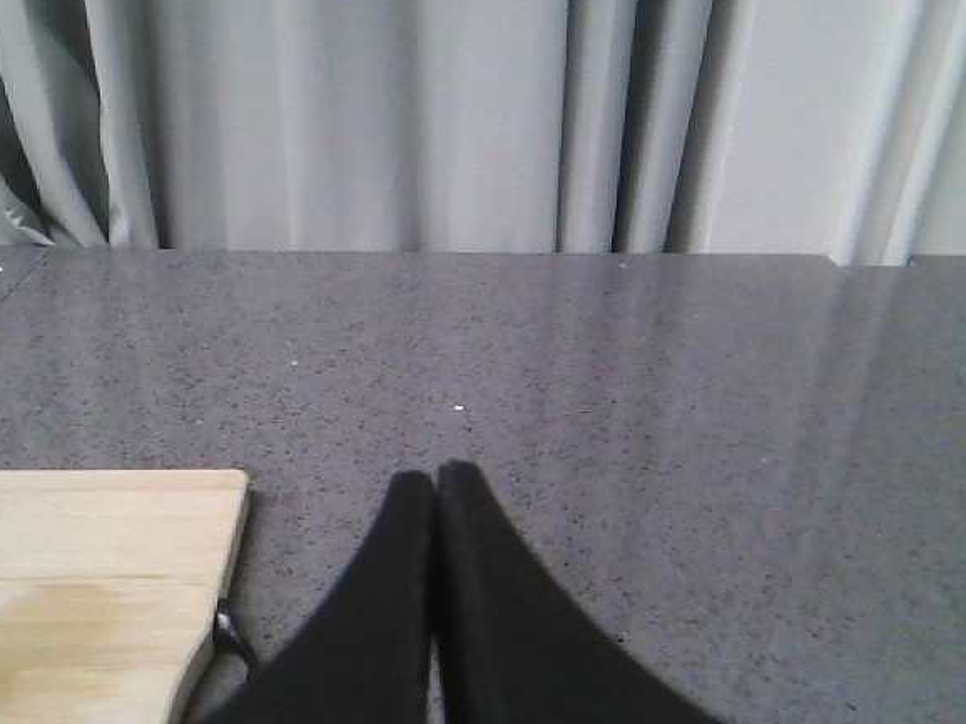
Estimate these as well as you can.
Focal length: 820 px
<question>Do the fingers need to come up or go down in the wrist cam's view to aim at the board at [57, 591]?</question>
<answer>Looks like down.</answer>
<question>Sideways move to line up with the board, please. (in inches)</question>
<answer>It comes to 6.1 in left.</answer>
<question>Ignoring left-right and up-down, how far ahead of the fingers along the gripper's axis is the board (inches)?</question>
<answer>Looks like 7.1 in.</answer>
